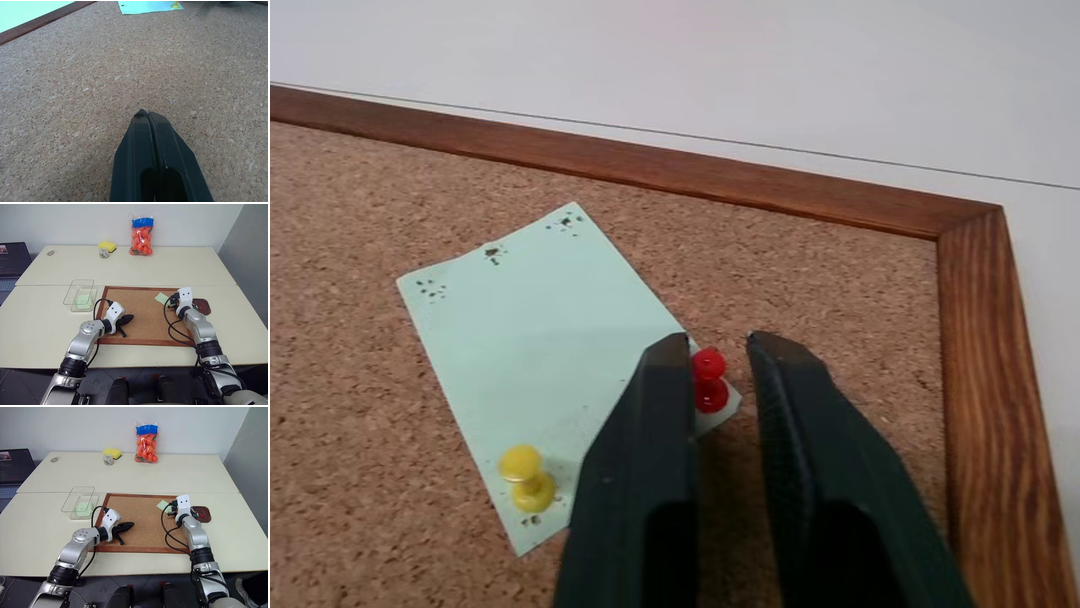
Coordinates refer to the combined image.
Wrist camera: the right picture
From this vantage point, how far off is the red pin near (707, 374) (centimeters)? ~9.3 cm
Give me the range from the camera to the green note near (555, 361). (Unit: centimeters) ~10.8 cm
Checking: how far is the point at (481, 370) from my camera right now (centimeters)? ~10.7 cm
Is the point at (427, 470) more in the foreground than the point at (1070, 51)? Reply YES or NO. YES
